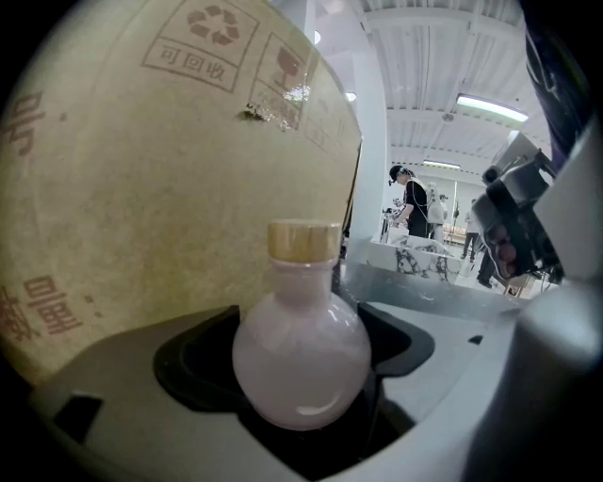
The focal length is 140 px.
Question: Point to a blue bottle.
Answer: Can't see any blue bottle.

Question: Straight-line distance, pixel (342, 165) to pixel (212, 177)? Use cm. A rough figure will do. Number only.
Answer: 21

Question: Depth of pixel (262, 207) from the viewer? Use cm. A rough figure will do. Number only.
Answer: 10

